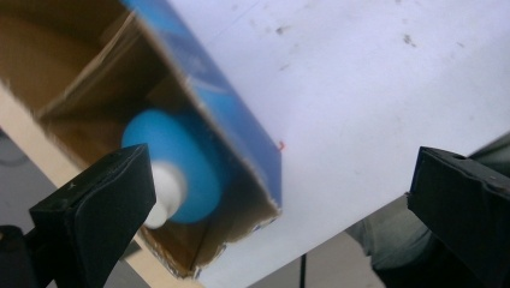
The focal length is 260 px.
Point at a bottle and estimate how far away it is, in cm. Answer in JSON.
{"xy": [191, 162], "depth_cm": 17.1}
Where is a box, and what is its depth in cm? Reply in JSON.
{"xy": [100, 61], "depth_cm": 15.9}
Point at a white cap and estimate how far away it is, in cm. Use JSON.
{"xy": [171, 187], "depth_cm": 14.9}
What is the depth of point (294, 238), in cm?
36.0
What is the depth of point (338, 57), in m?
0.30
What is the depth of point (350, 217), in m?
0.35
